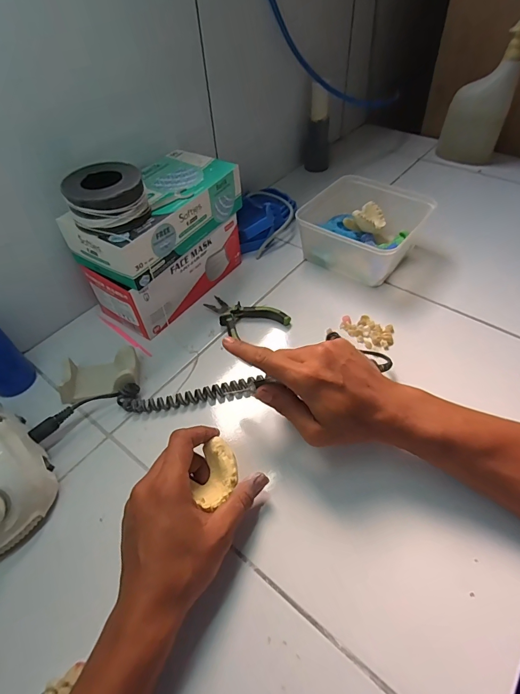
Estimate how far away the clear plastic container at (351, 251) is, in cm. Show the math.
Opposite edges: (300, 207), (408, 252)
Real size ≈ 18.4 cm
Apparent size = √((408 - 300)² + (252 - 207)²) = 117 px
Focal length ≈ 380 px
Depth = focal length × real size / apparent size = 380 × 18.4 / 117 = 59.8 cm
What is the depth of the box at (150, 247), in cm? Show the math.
Opposite edges: (77, 262), (239, 169)
Real size ≈ 23.8 cm
Apparent size = √((239 - 77)² + (262 - 169)²) = 187 px
Depth = focal length × real size / apparent size = 380 × 23.8 / 187 = 48.4 cm
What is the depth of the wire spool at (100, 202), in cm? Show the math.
Opposite edges: (63, 198), (147, 198)
Real size ≈ 9.3 cm
Apparent size = 147 - 63 = 84 px
Depth = focal length × real size / apparent size = 380 × 9.3 / 84 = 42.1 cm
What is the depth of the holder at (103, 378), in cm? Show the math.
Opposite edges: (57, 388), (139, 366)
Real size ≈ 10.2 cm
Apparent size = √((139 - 57)² + (388 - 366)²) = 85 px
Depth = focal length × real size / apparent size = 380 × 10.2 / 85 = 45.6 cm
